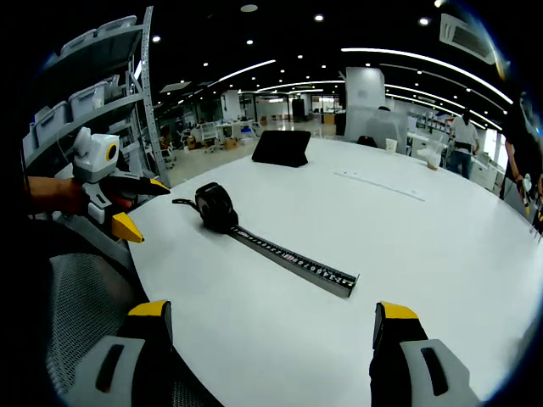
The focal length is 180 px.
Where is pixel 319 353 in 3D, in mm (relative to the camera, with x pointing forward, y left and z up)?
(143, -47, -144)

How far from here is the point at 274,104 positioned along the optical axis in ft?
15.70

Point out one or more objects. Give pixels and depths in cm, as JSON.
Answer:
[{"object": "case", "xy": [216, 206], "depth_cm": 30.8}, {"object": "blade", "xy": [296, 257], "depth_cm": 25.2}]

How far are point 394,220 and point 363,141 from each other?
0.94m

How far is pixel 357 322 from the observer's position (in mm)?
166

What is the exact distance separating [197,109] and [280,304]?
242.16 inches

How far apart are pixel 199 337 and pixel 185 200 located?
384 millimetres

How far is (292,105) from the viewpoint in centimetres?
467.7

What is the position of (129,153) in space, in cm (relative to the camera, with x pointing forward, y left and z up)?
(80.1, 90.2, 38.5)

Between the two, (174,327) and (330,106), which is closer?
(174,327)

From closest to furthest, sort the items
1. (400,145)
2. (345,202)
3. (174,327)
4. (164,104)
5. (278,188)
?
(174,327) < (345,202) < (278,188) < (400,145) < (164,104)

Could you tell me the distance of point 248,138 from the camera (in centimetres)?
462.5

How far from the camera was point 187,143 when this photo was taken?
4501 mm

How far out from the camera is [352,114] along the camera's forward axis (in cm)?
104.8

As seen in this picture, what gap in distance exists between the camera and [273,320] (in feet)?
0.60

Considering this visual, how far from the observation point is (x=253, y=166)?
25.48 inches

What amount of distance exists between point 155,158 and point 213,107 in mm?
5173

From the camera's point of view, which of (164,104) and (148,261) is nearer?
(148,261)
